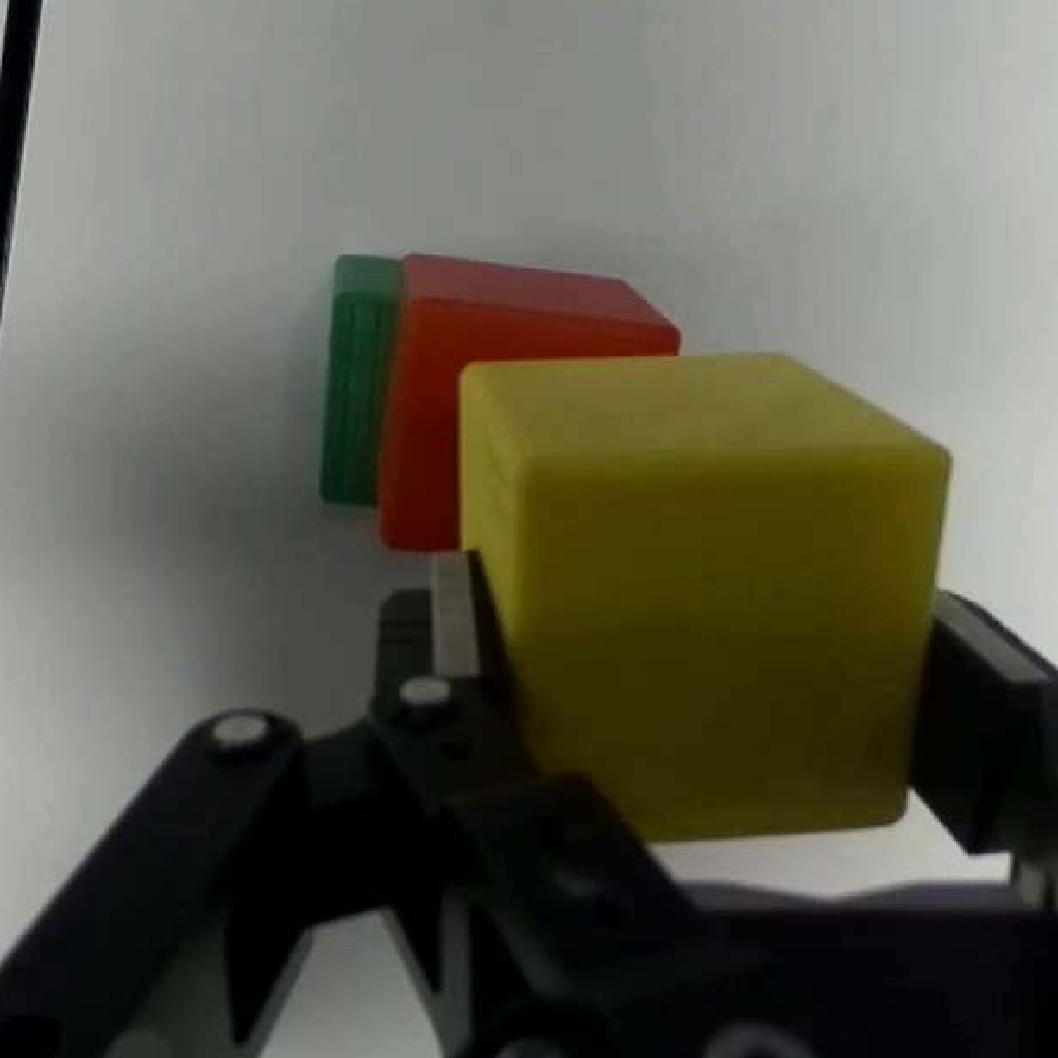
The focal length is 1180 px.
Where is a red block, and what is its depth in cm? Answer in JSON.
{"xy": [480, 309], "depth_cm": 21.2}
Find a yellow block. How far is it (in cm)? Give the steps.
Location: (703, 503)
Endpoints: (494, 601), (932, 592)
Span in the image = √((932 - 494)² + (601 - 592)²) = 438 px
Real span ≈ 5.2 cm
Distance = focal length × real span / span in the image = 1180 × 5.2 / 438 = 14.0 cm
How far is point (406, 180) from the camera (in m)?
0.296
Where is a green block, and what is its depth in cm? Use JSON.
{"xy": [365, 275], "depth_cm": 27.6}
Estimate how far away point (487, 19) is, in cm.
28.4
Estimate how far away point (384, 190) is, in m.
0.297
